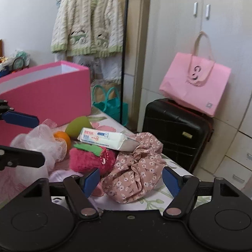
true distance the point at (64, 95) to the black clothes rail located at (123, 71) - 598 millimetres
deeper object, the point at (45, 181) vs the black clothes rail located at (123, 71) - The black clothes rail located at (123, 71)
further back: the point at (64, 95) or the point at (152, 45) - The point at (152, 45)
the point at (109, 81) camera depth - 1249 millimetres
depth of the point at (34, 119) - 180 millimetres
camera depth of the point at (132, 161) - 173 millimetres
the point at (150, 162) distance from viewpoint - 167 millimetres
